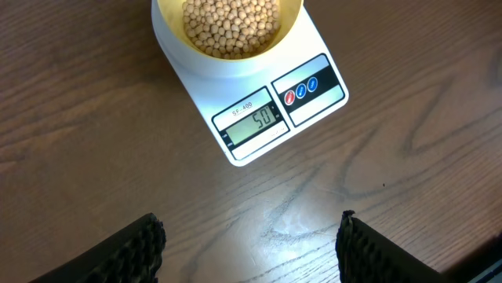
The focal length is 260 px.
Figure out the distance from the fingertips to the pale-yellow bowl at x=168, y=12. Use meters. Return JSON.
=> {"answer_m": 0.191}
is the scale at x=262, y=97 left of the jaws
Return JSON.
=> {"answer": false}
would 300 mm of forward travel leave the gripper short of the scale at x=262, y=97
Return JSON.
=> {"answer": false}
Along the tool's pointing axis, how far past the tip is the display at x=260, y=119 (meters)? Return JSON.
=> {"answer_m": 0.184}
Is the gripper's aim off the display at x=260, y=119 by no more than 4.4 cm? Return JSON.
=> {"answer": true}
